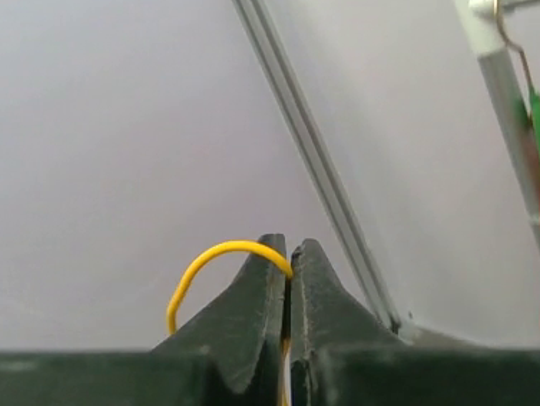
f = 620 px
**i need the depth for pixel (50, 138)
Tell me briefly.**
The camera's distance to pixel (50, 138) comes out to 28.6 inches.

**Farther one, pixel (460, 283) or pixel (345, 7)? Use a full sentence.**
From the camera's viewpoint, the farther of pixel (460, 283) and pixel (345, 7) is pixel (460, 283).

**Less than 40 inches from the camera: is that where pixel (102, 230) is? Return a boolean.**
true

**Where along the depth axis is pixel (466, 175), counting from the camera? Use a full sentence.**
The estimated depth of pixel (466, 175) from the camera is 29.0 inches.

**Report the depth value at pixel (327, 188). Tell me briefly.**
Looking through the camera, pixel (327, 188) is about 37.1 inches away.

